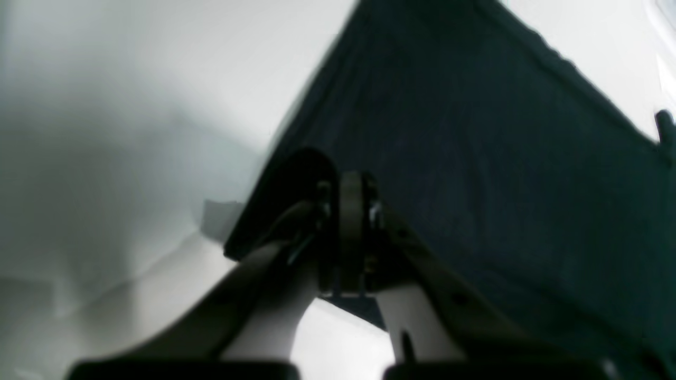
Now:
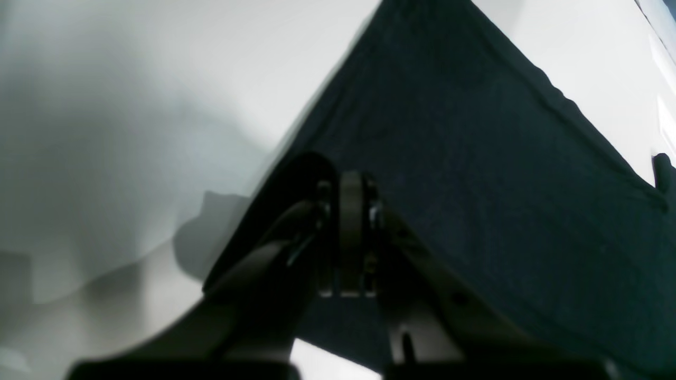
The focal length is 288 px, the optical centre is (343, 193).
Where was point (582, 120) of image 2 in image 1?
[580, 79]
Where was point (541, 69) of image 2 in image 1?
[534, 31]
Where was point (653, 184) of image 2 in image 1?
[657, 139]
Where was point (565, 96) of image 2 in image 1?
[560, 56]
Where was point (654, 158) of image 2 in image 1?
[656, 115]
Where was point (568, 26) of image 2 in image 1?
out of view
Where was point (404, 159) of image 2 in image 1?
[404, 121]
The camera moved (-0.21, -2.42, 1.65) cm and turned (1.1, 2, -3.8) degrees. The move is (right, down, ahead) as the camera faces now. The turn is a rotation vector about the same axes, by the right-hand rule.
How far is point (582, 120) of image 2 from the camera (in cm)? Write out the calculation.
In image 1: (580, 79)
Lens distortion: small
Without the rotation = (580, 79) rotated by (-1.1, -2, 3.8) degrees = (569, 103)
Shift in y = 103 - 120 = -17 px
Pixels from centre = 103 - 193 = -90 px
Depth = (focal length · move down - pixels from centre · move ahead) / shift = (288 · (-2.42) - (-90) · 1.65) / (-17) = (-696.96 - (-148.5)) / (-17) = -548.46 / (-17) = 32.3 cm
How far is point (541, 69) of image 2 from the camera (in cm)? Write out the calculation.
In image 1: (534, 31)
Lens distortion: small
Without the rotation = (534, 31) rotated by (-1.1, -2, 3.8) degrees = (528, 54)
Shift in y = 54 - 69 = -15 px
Pixels from centre = 54 - 193 = -139 px
Depth = (focal length · move down - pixels from centre · move ahead) / shift = (288 · (-2.42) - (-139) · 1.65) / (-15) = (-696.96 - (-229.35)) / (-15) = -467.61 / (-15) = 31.2 cm
